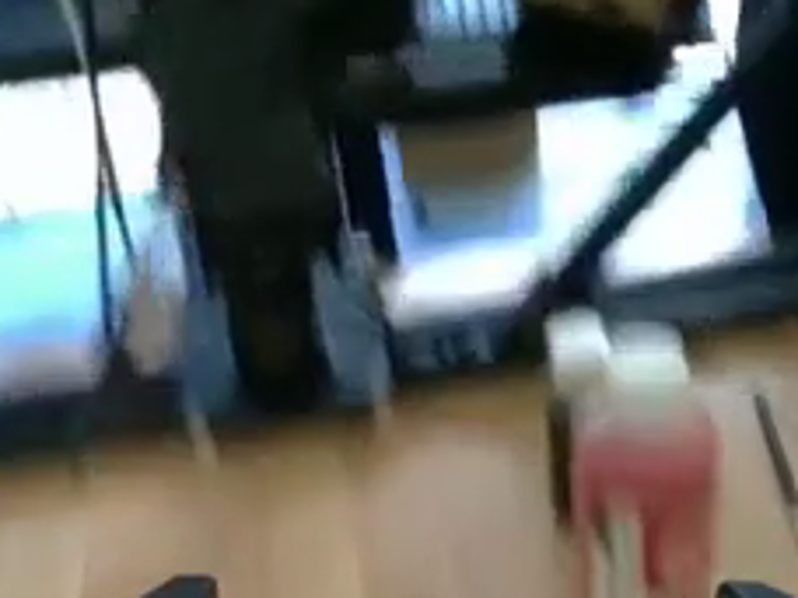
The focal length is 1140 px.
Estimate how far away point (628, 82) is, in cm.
25.4
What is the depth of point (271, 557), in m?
0.57
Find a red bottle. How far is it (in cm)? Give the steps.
Location: (645, 442)
Endpoints: (575, 536), (712, 536)
Span in the image = 712 - 575 = 137 px
Actual span: about 4.6 cm
Distance from the camera = focal length * actual span / span in the image = 1140 * 4.6 / 137 = 38.3 cm
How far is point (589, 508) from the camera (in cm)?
38.9
